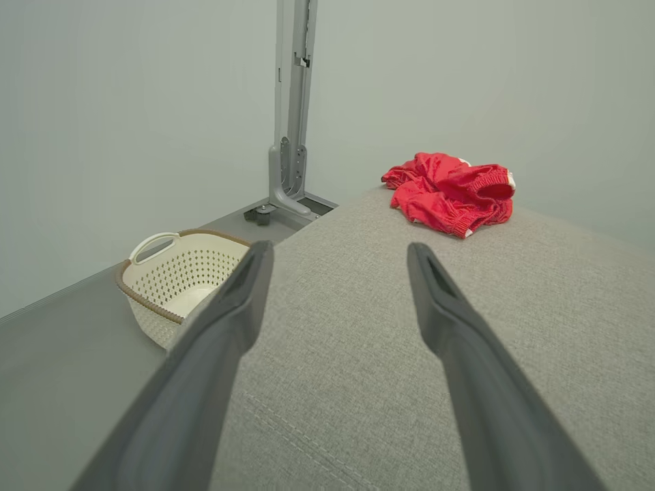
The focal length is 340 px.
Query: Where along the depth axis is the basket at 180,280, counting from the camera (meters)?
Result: Maybe 0.756 m.
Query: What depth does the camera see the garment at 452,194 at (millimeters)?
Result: 456 mm or so.
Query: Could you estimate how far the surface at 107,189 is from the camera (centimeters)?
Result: Maybe 65.4 cm.
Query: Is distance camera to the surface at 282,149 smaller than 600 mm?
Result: no
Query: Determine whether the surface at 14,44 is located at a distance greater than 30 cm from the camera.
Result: yes
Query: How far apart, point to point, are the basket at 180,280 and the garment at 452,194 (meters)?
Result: ~0.607 m
